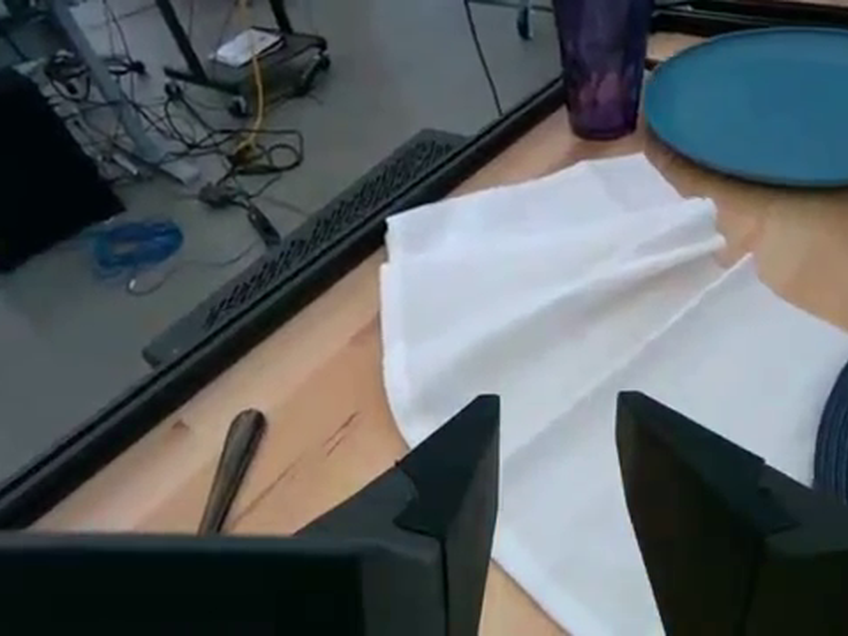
How much more forward travel do the fingers need to be level with the cloth at (552, 311)? Answer in a sentence. Answer: Counting only the direction the gripper points, the cloth at (552, 311) is ahead of the jaw tips by 25.8 cm.
